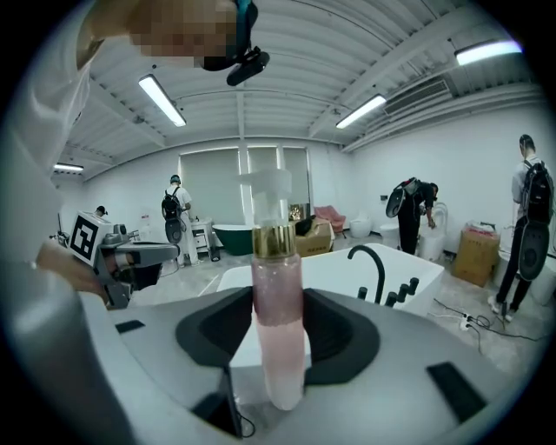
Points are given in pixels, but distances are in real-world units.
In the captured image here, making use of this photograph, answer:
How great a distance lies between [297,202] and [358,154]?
2475 mm

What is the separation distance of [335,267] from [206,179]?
3314 mm

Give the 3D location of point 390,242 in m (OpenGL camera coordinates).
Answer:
(2.165, -0.477, -2.119)

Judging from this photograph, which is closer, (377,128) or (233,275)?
(233,275)

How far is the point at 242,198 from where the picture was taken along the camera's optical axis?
125.77 inches

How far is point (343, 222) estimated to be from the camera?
10.373ft

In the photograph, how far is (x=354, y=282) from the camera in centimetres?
70.2

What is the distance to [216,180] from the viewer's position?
2.979 meters

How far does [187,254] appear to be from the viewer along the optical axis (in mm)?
2479

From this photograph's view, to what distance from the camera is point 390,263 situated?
804 millimetres

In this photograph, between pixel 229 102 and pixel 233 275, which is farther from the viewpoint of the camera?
pixel 229 102

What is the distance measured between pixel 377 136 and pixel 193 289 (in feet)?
15.373

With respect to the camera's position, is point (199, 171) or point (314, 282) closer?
point (314, 282)

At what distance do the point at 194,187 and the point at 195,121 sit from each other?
1531 millimetres

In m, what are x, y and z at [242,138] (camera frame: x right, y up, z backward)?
(-0.939, 1.967, -2.836)

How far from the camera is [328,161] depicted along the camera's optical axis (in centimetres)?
359.9

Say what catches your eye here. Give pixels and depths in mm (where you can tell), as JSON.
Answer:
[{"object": "bottle", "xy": [278, 330]}, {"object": "bathtub", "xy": [330, 264], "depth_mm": 922}]

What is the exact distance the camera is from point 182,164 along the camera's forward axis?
2.695 meters
